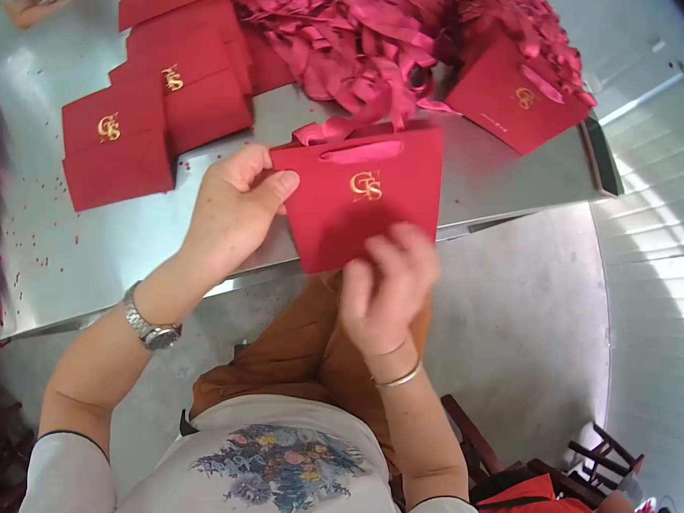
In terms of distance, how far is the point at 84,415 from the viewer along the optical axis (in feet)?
0.57

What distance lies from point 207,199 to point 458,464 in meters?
0.38

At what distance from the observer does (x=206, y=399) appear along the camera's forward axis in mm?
395

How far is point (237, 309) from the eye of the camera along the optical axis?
1.01 metres

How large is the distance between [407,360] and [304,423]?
140 millimetres

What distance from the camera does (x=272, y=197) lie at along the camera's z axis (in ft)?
0.75

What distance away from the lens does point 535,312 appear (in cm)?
130.9

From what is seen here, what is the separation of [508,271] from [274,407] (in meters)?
1.22

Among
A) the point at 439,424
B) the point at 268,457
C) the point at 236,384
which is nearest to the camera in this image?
the point at 268,457

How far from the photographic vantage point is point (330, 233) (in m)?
0.29

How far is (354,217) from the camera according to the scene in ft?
0.94

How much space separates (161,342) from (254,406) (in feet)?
0.58

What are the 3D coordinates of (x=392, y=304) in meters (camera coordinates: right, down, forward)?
(0.043, 0.040, 0.259)

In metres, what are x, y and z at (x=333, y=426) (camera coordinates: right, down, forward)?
(-0.004, 0.205, 0.341)

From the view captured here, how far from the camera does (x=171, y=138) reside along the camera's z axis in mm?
278

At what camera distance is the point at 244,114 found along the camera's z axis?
297mm

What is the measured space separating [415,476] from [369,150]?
1.122 feet

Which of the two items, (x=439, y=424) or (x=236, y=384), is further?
(x=236, y=384)

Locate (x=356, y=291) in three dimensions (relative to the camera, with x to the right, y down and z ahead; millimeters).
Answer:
(12, 29, 267)

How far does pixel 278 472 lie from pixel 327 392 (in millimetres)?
181

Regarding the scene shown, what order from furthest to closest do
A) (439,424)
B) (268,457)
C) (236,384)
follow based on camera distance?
(236,384) > (439,424) > (268,457)

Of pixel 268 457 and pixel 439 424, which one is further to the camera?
pixel 439 424
